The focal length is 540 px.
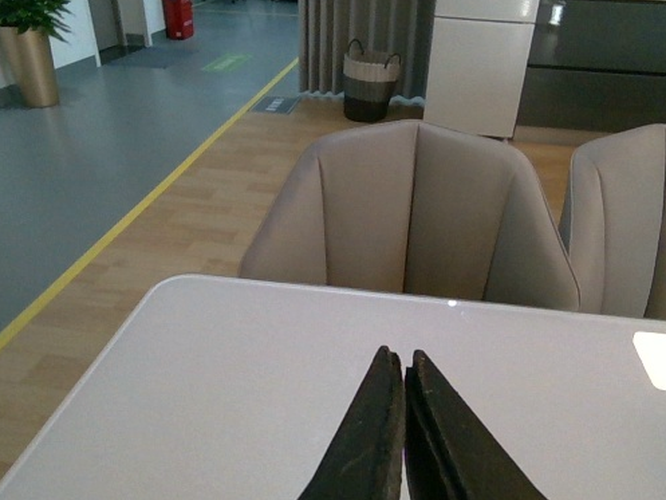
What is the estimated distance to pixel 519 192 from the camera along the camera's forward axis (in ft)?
2.390

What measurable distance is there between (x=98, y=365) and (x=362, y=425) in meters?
0.600

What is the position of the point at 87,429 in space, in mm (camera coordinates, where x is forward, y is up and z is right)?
(527, -175, -239)

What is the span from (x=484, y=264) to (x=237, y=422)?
42.8 cm

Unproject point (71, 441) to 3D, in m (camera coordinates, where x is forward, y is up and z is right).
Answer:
(0.514, -0.183, -0.249)

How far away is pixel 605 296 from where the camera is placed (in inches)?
31.93

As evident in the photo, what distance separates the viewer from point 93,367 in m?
0.600

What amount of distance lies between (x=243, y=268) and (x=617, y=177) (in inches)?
22.35

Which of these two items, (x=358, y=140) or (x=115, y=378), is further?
(x=358, y=140)

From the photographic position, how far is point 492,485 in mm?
65

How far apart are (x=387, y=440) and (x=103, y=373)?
59.1 centimetres

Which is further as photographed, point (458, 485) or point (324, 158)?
point (324, 158)

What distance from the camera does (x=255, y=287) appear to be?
749 millimetres

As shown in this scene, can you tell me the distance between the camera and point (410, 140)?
753mm

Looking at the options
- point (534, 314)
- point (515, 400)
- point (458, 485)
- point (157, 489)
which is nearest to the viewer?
point (458, 485)

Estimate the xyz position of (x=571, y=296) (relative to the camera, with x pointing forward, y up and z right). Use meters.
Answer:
(0.714, -0.064, 0.325)

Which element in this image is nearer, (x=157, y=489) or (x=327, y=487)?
(x=327, y=487)

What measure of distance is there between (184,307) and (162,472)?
251mm

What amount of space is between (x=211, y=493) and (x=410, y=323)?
1.067 feet

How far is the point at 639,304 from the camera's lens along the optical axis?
82.3 cm

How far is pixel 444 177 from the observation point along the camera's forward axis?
75.2 cm

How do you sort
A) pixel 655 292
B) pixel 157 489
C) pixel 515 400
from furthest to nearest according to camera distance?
pixel 655 292 > pixel 515 400 > pixel 157 489

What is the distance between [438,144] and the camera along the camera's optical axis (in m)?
0.747
